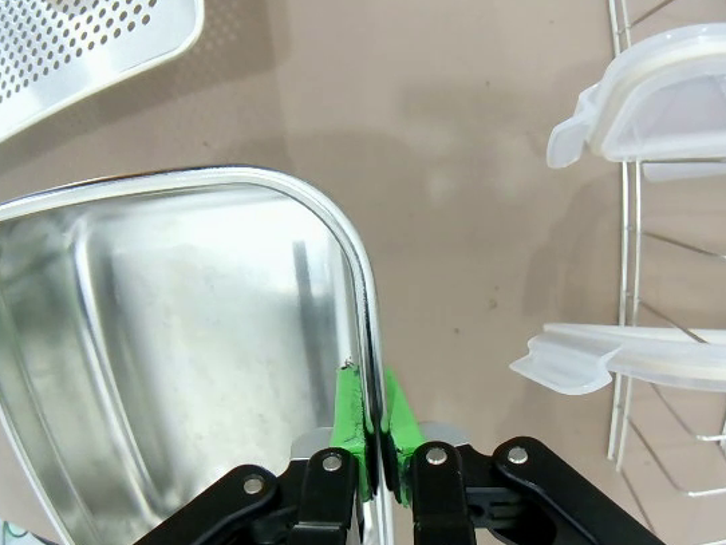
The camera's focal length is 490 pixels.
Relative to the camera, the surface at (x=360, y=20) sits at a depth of 25.7 centimeters.
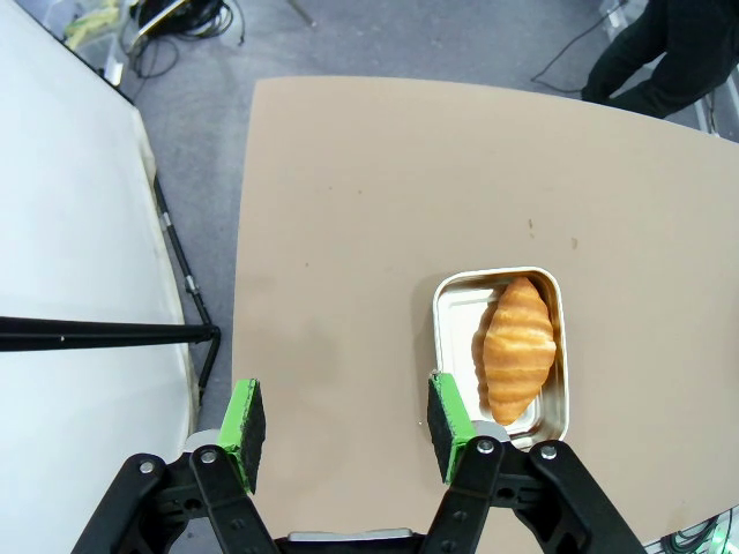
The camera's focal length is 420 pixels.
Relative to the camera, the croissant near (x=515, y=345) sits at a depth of 36.1 centimeters.
